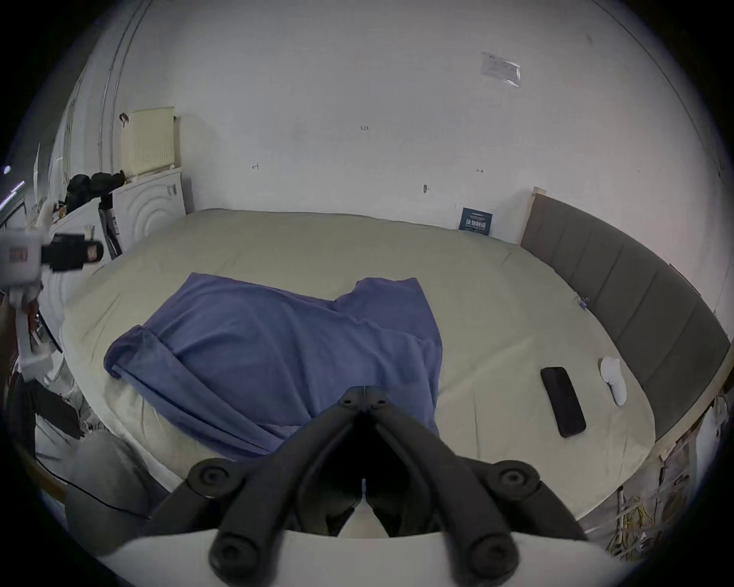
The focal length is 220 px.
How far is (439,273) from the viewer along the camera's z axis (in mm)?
590

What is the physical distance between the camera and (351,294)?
45.5cm

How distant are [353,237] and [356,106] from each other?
72.4 cm

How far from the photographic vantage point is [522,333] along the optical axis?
0.398 meters

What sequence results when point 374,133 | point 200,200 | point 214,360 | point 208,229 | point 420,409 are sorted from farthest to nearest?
point 200,200 > point 374,133 > point 208,229 > point 214,360 > point 420,409

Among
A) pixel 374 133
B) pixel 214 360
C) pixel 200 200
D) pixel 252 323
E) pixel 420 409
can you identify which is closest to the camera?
pixel 420 409

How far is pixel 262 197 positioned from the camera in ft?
3.733

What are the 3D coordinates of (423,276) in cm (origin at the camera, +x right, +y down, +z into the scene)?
(15.1, -4.5, 56.7)

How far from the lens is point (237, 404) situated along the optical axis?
9.48 inches

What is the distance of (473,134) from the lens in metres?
0.804

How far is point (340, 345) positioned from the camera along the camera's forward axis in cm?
34.8

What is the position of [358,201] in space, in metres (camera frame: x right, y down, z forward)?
(-0.049, -0.495, 1.093)

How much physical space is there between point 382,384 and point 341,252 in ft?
1.496

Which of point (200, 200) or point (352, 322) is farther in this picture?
point (200, 200)

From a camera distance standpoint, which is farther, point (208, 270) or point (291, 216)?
point (291, 216)

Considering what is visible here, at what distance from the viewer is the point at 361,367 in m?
0.319

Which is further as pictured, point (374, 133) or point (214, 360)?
point (374, 133)

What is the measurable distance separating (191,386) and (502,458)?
1.488ft

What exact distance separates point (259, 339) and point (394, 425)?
0.336 meters

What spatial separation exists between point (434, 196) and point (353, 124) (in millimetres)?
560

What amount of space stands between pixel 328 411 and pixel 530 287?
0.710 metres

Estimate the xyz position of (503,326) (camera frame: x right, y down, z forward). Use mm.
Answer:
(303, 73, 418)

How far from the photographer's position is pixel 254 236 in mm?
740
